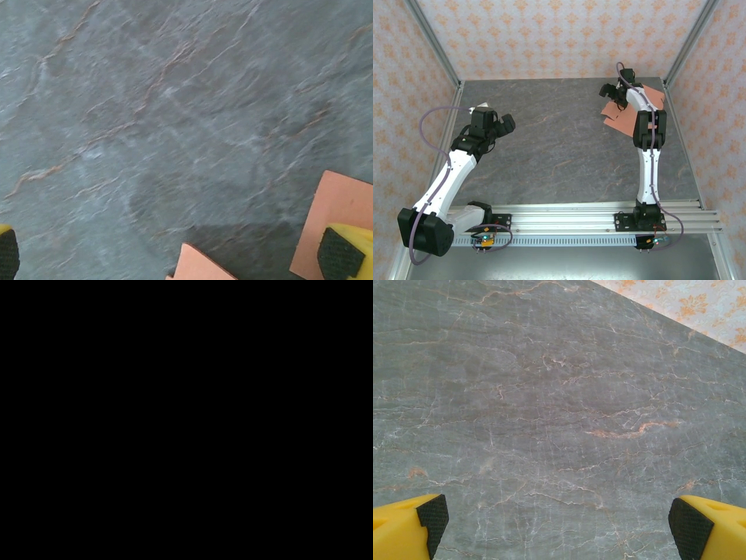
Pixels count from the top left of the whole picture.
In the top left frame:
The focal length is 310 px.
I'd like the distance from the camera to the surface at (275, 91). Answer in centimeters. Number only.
10
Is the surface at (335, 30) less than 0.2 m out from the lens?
Yes.
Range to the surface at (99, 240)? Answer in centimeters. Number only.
13
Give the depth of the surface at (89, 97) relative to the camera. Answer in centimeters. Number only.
13
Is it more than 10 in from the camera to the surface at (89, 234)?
No.
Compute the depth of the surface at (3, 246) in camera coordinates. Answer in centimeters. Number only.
9
